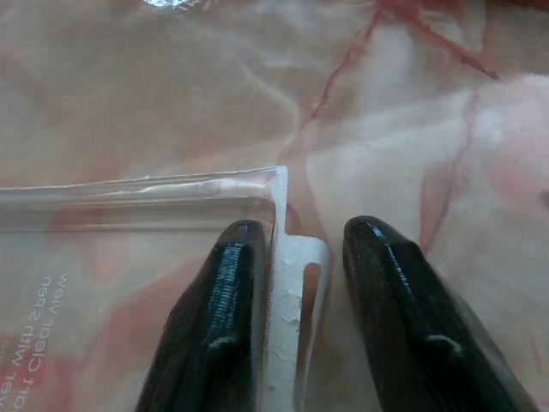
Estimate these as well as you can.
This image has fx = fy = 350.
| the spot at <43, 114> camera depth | 6.3 inches |
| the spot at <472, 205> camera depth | 4.1 inches |
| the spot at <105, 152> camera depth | 5.5 inches |
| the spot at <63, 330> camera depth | 4.4 inches |
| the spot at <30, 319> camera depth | 4.6 inches |
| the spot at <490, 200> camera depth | 4.1 inches |
